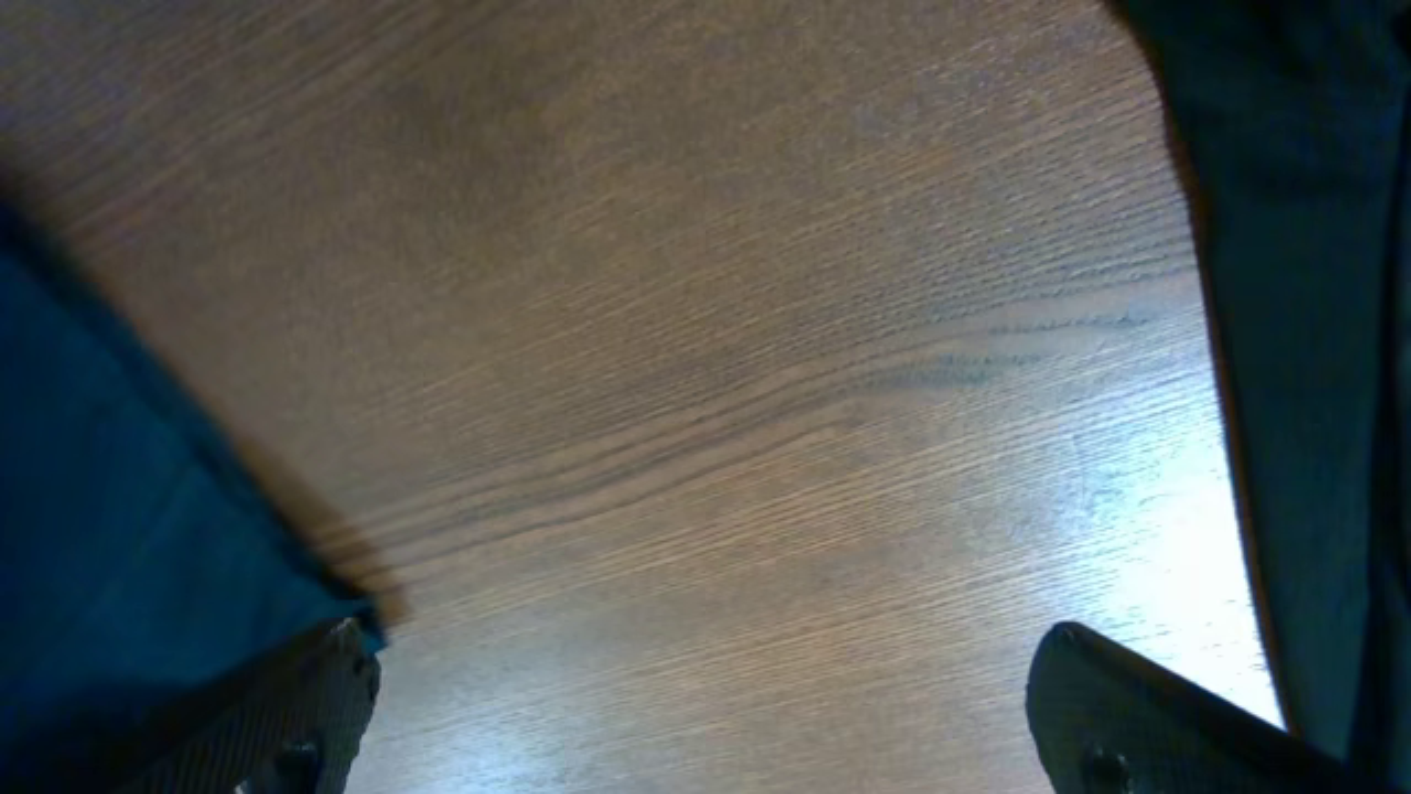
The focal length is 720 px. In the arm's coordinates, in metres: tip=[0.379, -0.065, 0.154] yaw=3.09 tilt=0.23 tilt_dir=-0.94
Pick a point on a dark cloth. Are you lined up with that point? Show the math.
Dark cloth: pixel (1282, 69)
Going straight down, the gripper lands at: (769, 380)
Gap right in the image ≈ 0.139 m
Gap up in the image ≈ 0.097 m
Image right, in the arm's axes = (cos(yaw), sin(yaw)) = (cos(3.09), sin(3.09)) = (-0.999, 0.052)
Image up, in the arm's axes = (-sin(yaw), cos(yaw)) = (-0.052, -0.999)
Move = gap right × image right + gap up × image up = 0.139 × (-0.999, 0.052) + 0.097 × (-0.052, -0.999) = (-0.144, -0.090) m
Goal = tip + move = (0.379, -0.065) + (-0.144, -0.090) = (0.235, -0.155) m
Length of the move = √((-0.144)² + (-0.090)²) = 0.170 m
Lined up (within 0.02 m)? 0.170 ≥ 0.02, so no
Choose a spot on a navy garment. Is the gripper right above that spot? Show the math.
Navy garment: pixel (164, 581)
Going straight down, the gripper lands at: (769, 380)
Gap right in the image ≈ -0.267 m
Gap up in the image ≈ -0.104 m
Image right, in the arm's axes = (cos(yaw), sin(yaw)) = (cos(3.09), sin(3.09)) = (-0.999, 0.052)
Image up, in the arm's axes = (-sin(yaw), cos(yaw)) = (-0.052, -0.999)
Move = gap right × image right + gap up × image up = -0.267 × (-0.999, 0.052) + (-0.104) × (-0.052, -0.999) = (0.272, 0.090) m
Goal = tip + move = (0.379, -0.065) + (0.272, 0.090) = (0.651, 0.025) m
Length of the move = √(0.272² + 0.090²) = 0.287 m
Lined up (within 0.02 m)? 0.287 ≥ 0.02, so no
